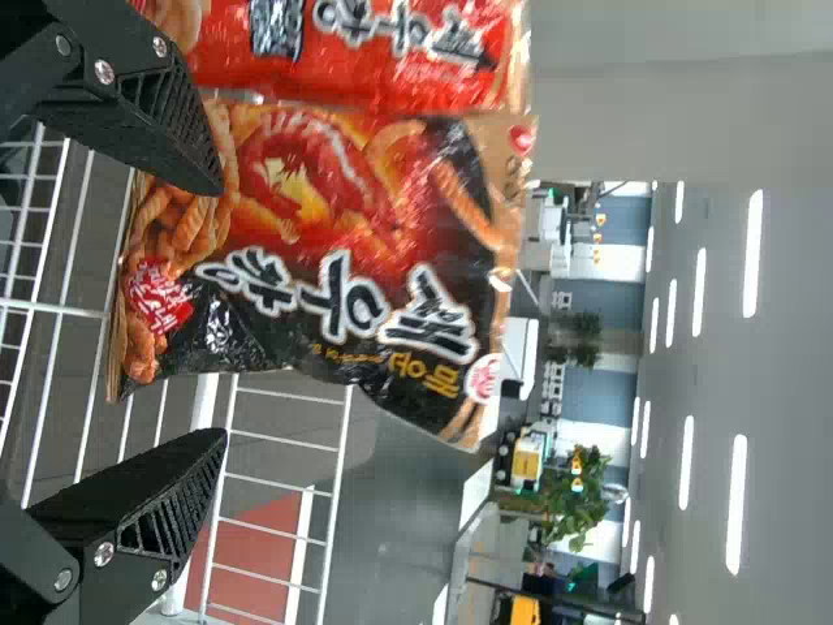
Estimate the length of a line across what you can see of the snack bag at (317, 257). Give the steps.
Actual size ≈ 18.9 cm
Edges: (129, 231), (510, 284)
Apparent size = sqrt((510 - 129)^2 + (284 - 231)^2) = 385 px
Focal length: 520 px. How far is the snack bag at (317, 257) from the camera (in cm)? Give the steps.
Distance from the camera = focal length * actual size / apparent size = 520 * 18.9 / 385 = 25.5 cm
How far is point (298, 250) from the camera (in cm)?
24.3
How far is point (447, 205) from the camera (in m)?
0.241
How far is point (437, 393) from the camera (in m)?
0.245
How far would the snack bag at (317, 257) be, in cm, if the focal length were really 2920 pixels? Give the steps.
Distance from the camera = focal length * actual size / apparent size = 2920 * 18.9 / 385 = 143.3 cm
